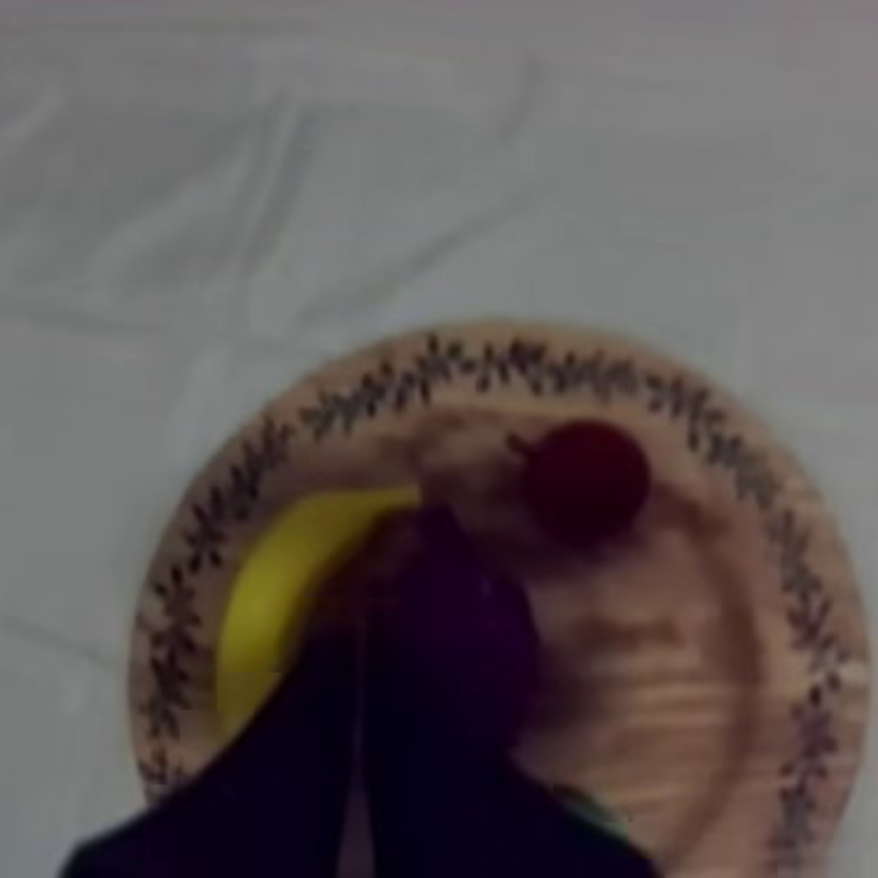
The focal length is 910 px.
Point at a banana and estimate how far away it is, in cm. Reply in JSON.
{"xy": [321, 528], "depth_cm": 35.6}
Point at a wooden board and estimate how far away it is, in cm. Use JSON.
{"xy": [701, 715], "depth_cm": 33.4}
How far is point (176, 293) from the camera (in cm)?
43.1
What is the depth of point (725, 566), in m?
0.35
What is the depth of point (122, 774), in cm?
36.8
